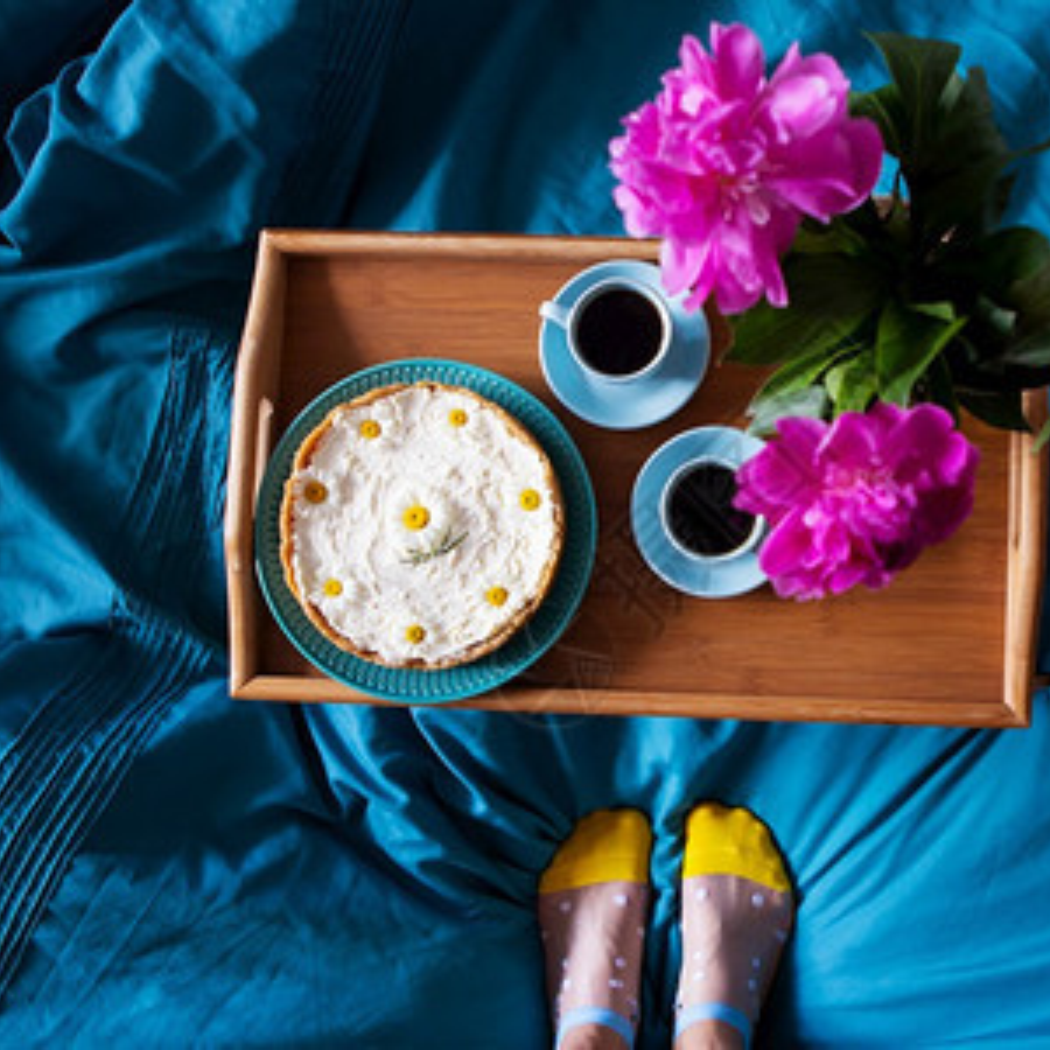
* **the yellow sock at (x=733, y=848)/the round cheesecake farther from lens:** the yellow sock
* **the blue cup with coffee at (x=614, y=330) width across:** 6.8 cm
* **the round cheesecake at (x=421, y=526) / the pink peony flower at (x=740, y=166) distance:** 38.6 cm
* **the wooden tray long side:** 56.2 cm
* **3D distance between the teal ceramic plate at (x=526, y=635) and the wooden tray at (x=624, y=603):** 6.8 cm
